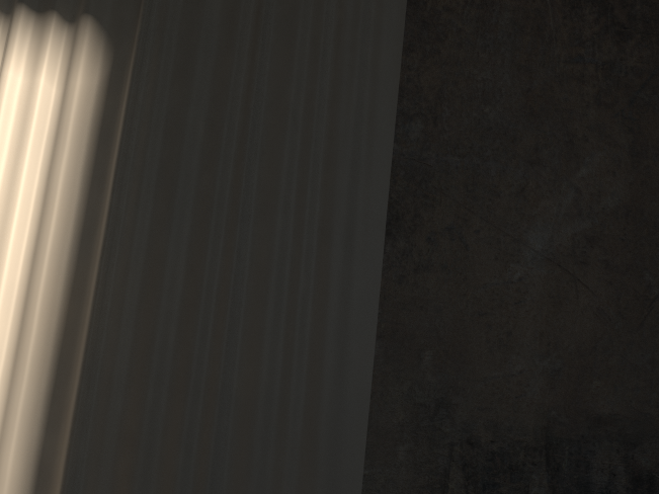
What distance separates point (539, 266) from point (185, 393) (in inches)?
92.7

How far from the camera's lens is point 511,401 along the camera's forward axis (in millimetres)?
5302

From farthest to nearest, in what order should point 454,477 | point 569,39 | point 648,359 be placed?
1. point 569,39
2. point 648,359
3. point 454,477

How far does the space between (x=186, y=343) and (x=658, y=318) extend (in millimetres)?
2967

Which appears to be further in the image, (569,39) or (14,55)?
(569,39)

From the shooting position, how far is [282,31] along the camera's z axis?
231 inches

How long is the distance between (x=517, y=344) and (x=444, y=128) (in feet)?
4.91

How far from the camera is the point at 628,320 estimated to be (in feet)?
18.3

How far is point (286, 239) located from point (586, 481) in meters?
2.31

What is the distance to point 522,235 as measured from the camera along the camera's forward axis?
5.71 metres

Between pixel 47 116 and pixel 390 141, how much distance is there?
6.72 feet

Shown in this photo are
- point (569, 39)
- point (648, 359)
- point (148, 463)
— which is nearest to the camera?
point (148, 463)

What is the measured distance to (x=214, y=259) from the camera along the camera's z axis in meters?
5.22

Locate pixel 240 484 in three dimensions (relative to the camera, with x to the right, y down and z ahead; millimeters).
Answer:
(-495, 1301, 4794)

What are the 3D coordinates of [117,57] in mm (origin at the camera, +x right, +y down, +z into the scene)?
(-1272, -1124, 5678)

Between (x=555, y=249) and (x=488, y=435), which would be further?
(x=555, y=249)

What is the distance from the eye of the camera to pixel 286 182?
5461 millimetres

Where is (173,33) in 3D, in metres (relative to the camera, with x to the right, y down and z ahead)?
(-0.95, -1.28, 5.76)

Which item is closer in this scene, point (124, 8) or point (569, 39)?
point (124, 8)

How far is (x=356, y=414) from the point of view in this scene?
5025 millimetres

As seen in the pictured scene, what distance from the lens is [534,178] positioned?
5.86 m

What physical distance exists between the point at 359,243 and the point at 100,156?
63.1 inches

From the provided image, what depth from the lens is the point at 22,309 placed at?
5.03 metres
